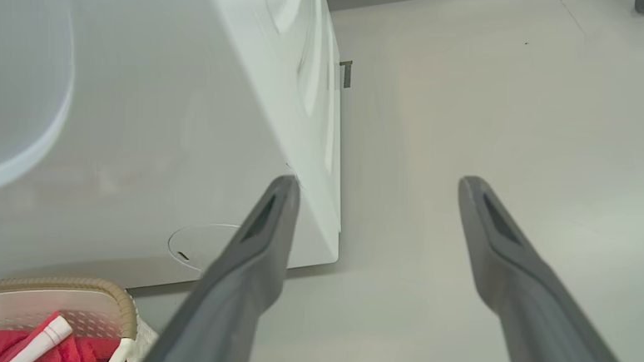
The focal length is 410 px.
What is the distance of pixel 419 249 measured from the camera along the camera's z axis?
0.45m

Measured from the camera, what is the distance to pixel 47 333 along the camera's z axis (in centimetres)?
34.7

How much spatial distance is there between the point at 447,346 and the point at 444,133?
29.6 centimetres

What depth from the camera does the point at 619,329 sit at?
13.47 inches

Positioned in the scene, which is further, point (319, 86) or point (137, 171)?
point (319, 86)

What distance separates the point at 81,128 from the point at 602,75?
645mm

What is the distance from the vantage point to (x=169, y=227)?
1.225 feet

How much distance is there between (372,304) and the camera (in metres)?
0.42

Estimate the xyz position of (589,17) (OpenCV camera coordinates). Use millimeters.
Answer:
(458, -283, 664)

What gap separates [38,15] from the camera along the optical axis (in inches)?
9.64

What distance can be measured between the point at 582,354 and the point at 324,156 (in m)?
0.38

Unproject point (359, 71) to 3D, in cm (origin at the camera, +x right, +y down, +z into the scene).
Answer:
(6.3, -18.8, 70.3)

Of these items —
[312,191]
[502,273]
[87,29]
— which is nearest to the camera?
[502,273]

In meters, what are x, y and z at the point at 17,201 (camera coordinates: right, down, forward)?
(-0.239, 0.017, 0.342)

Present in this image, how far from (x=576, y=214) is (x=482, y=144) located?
15.0cm

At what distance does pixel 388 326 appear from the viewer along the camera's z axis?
0.40 metres

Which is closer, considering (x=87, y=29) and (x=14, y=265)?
(x=87, y=29)

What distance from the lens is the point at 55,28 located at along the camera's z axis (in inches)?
9.85

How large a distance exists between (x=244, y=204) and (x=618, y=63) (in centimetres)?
58.8

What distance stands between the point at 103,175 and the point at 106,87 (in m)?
0.09

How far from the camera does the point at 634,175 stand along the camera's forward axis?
0.45 meters

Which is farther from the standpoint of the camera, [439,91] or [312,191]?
[439,91]

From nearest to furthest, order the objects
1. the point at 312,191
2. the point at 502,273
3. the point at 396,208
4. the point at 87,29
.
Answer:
the point at 502,273 < the point at 87,29 < the point at 312,191 < the point at 396,208
